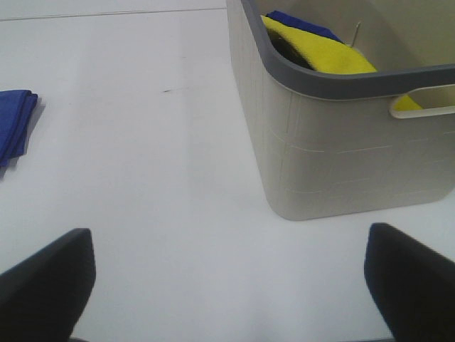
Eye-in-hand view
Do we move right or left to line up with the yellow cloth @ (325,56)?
The side of the gripper that the yellow cloth is on is the right.

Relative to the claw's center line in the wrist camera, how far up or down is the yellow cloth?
In the wrist view, the vertical jog that puts the tool tip in line with the yellow cloth is 3.8 cm up.

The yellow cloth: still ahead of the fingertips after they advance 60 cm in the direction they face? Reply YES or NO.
NO

